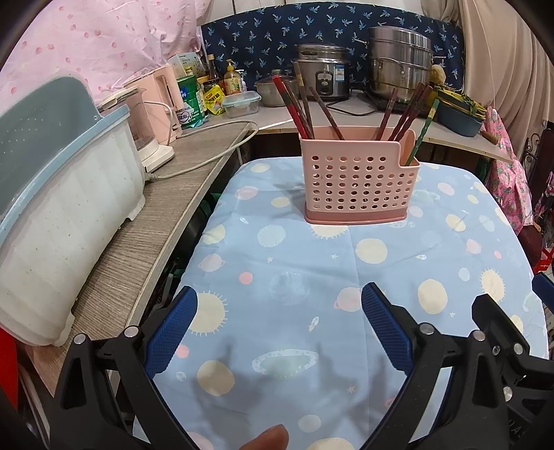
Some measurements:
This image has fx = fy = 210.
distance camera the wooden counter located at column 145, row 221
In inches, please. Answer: approximately 12.2 inches
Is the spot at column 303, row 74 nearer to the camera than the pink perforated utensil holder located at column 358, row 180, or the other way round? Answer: the pink perforated utensil holder located at column 358, row 180
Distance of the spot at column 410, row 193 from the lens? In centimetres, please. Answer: approximately 29.9 centimetres
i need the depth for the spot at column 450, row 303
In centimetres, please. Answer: approximately 20.8 centimetres
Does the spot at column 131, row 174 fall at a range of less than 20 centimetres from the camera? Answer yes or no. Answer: no
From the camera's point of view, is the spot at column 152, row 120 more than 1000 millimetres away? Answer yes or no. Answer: no
